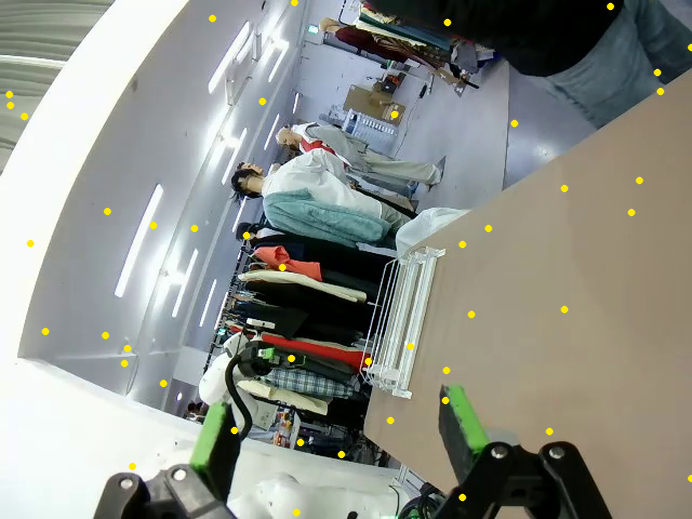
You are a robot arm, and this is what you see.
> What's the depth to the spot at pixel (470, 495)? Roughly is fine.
about 0.08 meters
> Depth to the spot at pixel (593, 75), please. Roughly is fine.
about 0.50 meters
